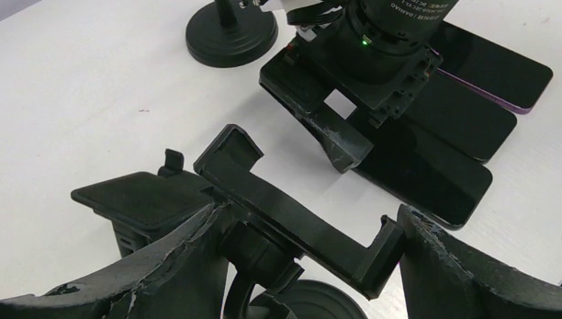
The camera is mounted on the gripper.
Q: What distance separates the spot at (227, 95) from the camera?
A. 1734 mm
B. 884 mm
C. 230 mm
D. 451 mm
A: D. 451 mm
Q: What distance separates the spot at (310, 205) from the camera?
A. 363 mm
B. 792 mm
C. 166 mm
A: A. 363 mm
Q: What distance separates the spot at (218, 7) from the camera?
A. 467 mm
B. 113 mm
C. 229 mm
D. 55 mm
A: A. 467 mm
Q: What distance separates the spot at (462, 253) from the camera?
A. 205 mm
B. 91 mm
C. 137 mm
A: B. 91 mm
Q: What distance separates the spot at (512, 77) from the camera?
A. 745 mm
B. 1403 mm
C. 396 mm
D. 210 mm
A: C. 396 mm
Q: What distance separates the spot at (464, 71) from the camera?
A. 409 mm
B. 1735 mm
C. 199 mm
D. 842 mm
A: A. 409 mm
